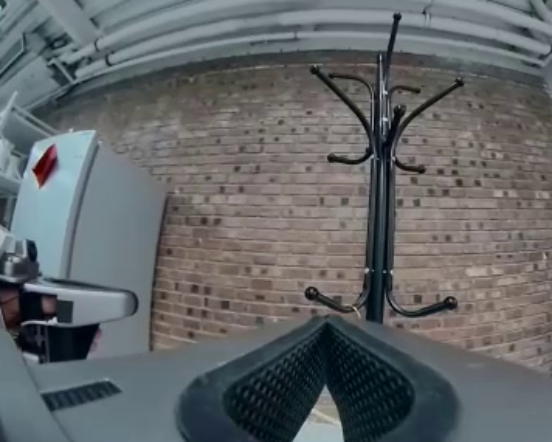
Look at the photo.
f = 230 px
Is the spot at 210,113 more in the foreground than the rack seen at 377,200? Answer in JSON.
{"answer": false}

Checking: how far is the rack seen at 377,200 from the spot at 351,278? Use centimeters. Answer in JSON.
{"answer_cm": 68.8}

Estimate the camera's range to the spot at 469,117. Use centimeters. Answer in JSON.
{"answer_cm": 102.0}

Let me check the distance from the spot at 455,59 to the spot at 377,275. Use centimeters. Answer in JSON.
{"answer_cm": 177.7}

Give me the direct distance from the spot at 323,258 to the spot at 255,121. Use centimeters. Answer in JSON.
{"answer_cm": 86.0}

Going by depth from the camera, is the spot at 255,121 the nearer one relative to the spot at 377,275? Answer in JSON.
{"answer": false}

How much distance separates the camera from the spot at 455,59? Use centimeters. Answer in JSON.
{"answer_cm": 110.9}

